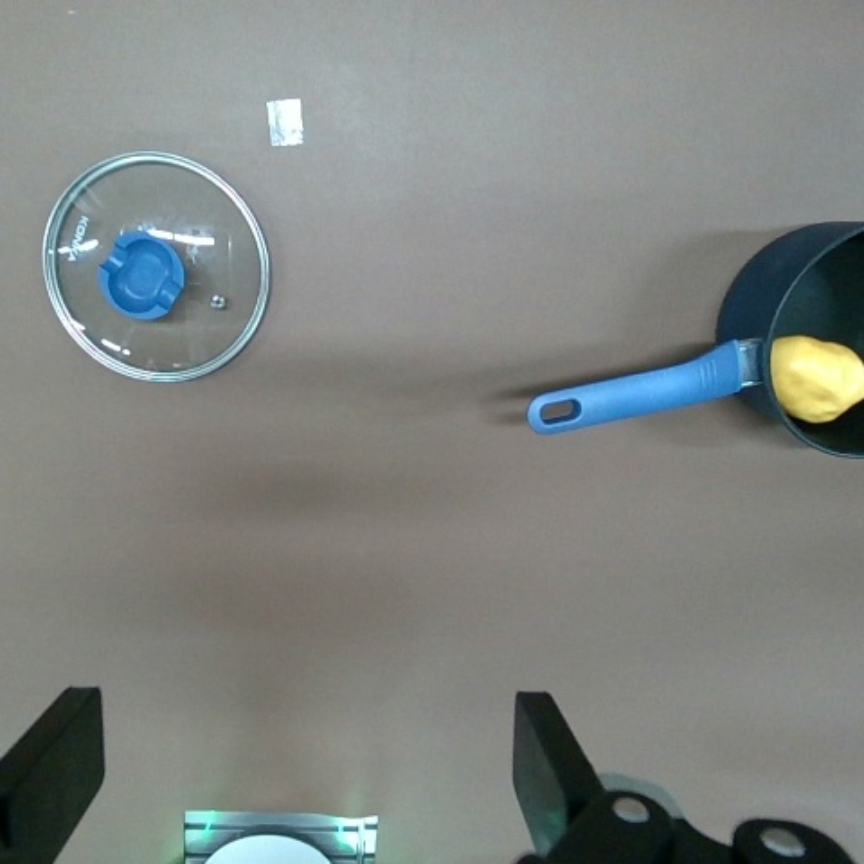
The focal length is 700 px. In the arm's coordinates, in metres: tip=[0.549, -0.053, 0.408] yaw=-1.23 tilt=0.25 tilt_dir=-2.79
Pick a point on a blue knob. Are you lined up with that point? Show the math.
Blue knob: at (141, 274)
Where the gripper would land: (339, 345)
Error right in the picture ≈ -0.138 m
Error up in the picture ≈ 0.064 m
Picture right, in the arm's axes = (cos(yaw), sin(yaw)) = (cos(-1.23), sin(-1.23)) = (0.334, -0.942)
Picture up, in the arm's axes = (-sin(yaw), cos(yaw)) = (0.942, 0.334)
Move = error right × picture right + error up × picture up = -0.138 × (0.334, -0.942) + 0.064 × (0.942, 0.334) = (0.014, 0.151) m
New position = tip + move = (0.549, -0.053) + (0.014, 0.151) = (0.563, 0.098) m
Distance to move = √(0.014² + 0.151²) = 0.152 m
Lined up (within 0.02 m)? 0.152 ≥ 0.02, so no
